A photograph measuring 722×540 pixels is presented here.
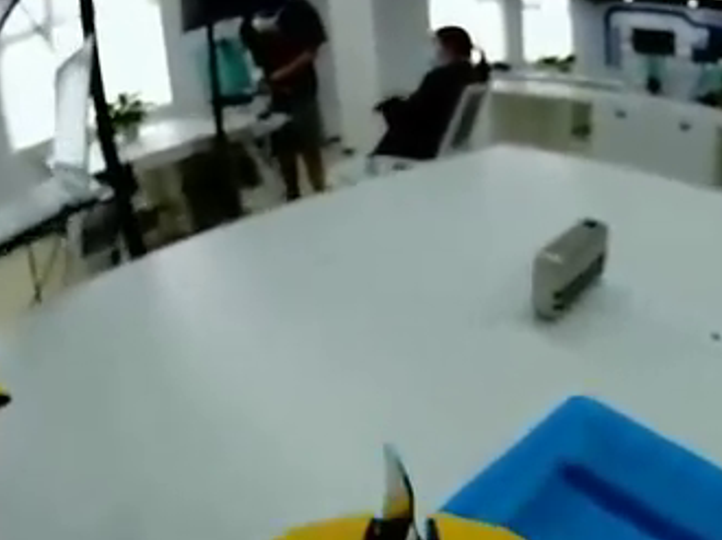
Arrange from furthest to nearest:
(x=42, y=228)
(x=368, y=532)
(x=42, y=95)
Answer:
(x=42, y=95), (x=42, y=228), (x=368, y=532)

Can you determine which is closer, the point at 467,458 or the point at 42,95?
the point at 467,458

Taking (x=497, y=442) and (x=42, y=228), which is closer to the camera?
(x=497, y=442)

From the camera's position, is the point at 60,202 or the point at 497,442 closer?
the point at 497,442

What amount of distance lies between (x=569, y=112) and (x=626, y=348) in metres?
3.423

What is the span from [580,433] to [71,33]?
417.8 centimetres

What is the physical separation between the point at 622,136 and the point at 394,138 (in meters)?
1.334

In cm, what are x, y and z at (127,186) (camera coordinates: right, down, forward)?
(-43.6, -15.7, 78.1)

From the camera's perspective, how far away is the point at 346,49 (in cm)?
369.2

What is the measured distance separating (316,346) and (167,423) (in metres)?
0.150

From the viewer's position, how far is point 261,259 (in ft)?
1.981

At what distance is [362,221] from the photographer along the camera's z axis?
688 millimetres

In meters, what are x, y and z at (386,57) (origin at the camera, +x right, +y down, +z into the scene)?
(0.184, -1.772, 3.589)

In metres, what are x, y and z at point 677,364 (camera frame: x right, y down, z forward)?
(0.269, 0.079, 0.324)

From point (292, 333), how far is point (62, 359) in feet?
0.884

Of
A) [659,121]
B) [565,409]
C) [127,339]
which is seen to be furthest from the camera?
[659,121]

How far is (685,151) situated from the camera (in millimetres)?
1898

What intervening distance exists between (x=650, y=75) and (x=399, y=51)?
108.88 inches

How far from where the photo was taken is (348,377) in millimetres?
371

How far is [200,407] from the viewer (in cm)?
35.2

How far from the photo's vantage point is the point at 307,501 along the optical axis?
263mm

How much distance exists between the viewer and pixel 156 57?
3441mm

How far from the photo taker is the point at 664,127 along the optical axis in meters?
1.960
